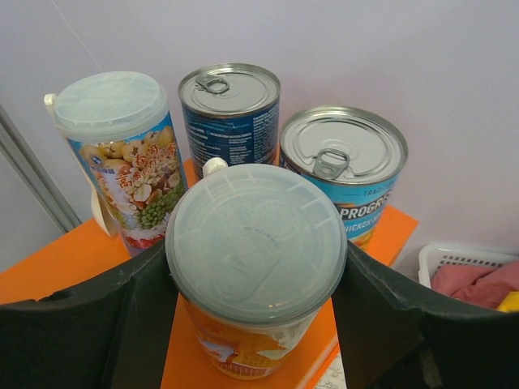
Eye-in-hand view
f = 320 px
Q1. Suppose the colourful can at pixel (346, 150) got nudged directly away from the translucent white lid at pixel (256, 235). Would it move to the left or right in the image?
A1. right

Q2. If the colourful can at pixel (346, 150) were pushed toward the right edge of the photo, would it get horizontally farther from the translucent white lid?
A2. yes

Q3. If you cropped rows off the bottom of the photo one at a time, which of the colourful can at pixel (346, 150) or the translucent white lid would disappear first?
A3. the translucent white lid

Q4. In a camera coordinate system whose z axis points into the scene, would the translucent white lid sit at a higher z than the pale-lidded can at pixel (112, 117)?
A4. no

Q5. Counting pixel columns from the left edge, does the pale-lidded can at pixel (112, 117) come after the middle column?
A5. no

Q6. If the white basket at pixel (433, 257) were slid straight up to the top edge of the photo, would it still be in the right half?
A6. yes

